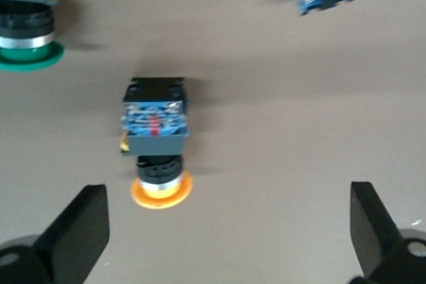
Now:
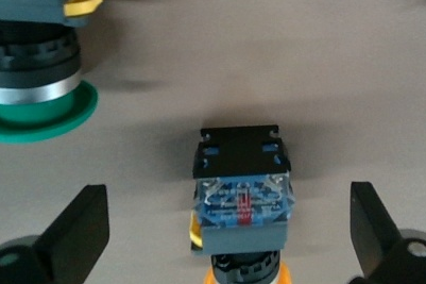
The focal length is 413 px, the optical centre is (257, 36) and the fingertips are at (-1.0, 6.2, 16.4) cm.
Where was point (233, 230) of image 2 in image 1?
[147, 138]
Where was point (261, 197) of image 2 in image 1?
[165, 116]
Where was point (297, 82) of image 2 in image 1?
[193, 48]
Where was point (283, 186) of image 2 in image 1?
[178, 110]
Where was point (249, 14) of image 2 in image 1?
[161, 4]
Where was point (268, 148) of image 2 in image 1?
[172, 88]
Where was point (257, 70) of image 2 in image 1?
[167, 40]
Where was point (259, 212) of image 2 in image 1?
[164, 126]
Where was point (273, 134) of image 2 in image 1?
[178, 82]
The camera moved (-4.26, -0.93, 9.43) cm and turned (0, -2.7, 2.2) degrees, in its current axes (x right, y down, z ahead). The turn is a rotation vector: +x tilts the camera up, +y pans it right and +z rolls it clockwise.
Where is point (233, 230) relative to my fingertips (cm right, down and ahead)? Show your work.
Match in image 1: (147, 138)
Lens distortion: small
With the camera's turn undone = (147, 138) rotated by (0, 2.7, -2.2) degrees = (172, 141)
Parallax in y = 141 - 230 = -89 px
Pixels from centre = 141 - 36 = 105 px
Depth = (focal length · move down - pixels from centre · move ahead) / parallax = (413 · (-0.93) - 105 · 9.43) / (-89) = (-384.09 - 990.15) / (-89) = -1374.24 / (-89) = 15.4 cm
Right of the camera = (x - centre x) · depth / focal length = (233 - 257) · 15.4 / 413 = -0.9 cm
Down from the camera = (y - centre y) · depth / focal length = (230 - 36) · 15.4 / 413 = 7.2 cm
Offset = (right, down, depth) - fingertips = (-0.9, 7.2, 15.4) - (-1.0, 6.2, 16.4) = (0.1, 1.0, -1.0) cm
Between the fingers? yes
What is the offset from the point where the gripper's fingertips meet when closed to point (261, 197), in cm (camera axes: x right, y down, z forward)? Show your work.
Match in image 1: (165, 116)
Lens distortion: small
With the camera's turn undone = (165, 116) rotated by (0, 2.7, -2.2) degrees = (188, 118)
Parallax in y = 118 - 197 = -79 px
Pixels from centre = 118 - 36 = 82 px
Depth = (focal length · move down - pixels from centre · move ahead) / parallax = (413 · (-0.93) - 82 · 9.43) / (-79) = (-384.09 - 773.26) / (-79) = -1157.35 / (-79) = 14.6 cm
Right of the camera = (x - centre x) · depth / focal length = (261 - 257) · 14.6 / 413 = 0.1 cm
Down from the camera = (y - centre y) · depth / focal length = (197 - 36) · 14.6 / 413 = 5.7 cm
Offset = (right, down, depth) - fingertips = (0.1, 5.7, 14.6) - (-1.0, 6.2, 16.4) = (1.1, -0.5, -1.8) cm
Between the fingers? yes
